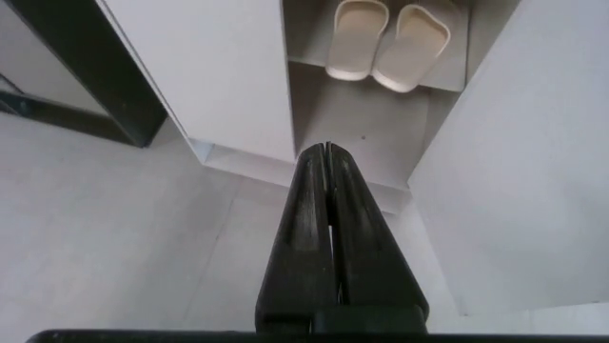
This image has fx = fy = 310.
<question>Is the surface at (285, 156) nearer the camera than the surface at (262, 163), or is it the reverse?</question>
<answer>the surface at (285, 156)</answer>
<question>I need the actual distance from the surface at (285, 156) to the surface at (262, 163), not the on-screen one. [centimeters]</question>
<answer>14.9 centimeters</answer>
